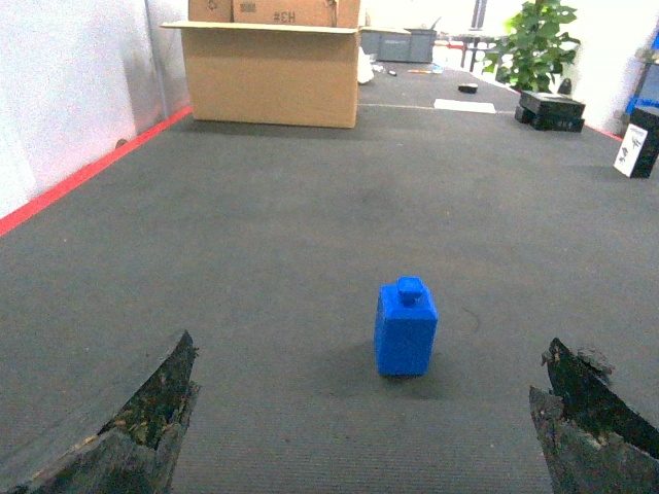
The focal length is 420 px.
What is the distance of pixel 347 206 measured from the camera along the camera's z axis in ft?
2.307

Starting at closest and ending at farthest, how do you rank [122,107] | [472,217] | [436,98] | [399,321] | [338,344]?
[399,321]
[338,344]
[472,217]
[122,107]
[436,98]

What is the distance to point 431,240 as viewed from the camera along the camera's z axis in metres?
0.613

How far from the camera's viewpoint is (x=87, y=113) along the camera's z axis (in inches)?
32.84

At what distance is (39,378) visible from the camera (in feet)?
1.200

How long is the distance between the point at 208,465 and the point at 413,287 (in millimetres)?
207

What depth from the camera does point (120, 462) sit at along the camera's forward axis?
6.9 centimetres

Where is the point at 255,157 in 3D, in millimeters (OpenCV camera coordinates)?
(-182, -219, 914)

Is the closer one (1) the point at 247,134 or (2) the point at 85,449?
(2) the point at 85,449

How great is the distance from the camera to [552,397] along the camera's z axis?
95 millimetres

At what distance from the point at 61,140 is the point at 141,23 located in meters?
0.461

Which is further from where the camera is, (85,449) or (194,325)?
(194,325)

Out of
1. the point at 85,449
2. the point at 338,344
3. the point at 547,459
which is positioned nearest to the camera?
the point at 85,449

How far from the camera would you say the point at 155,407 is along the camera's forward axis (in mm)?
80

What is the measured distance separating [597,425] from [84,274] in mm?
556

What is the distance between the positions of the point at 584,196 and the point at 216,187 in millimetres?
693

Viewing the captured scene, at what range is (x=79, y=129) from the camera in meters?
0.813

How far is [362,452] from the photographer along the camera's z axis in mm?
317

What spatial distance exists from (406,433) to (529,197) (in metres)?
0.596

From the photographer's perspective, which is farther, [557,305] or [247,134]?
[247,134]

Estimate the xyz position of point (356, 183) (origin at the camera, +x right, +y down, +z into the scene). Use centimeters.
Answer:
(3.4, -14.1, 79.8)

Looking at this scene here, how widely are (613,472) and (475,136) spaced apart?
1.188 metres

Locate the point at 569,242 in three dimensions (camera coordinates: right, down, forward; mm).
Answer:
(348, -23, 625)
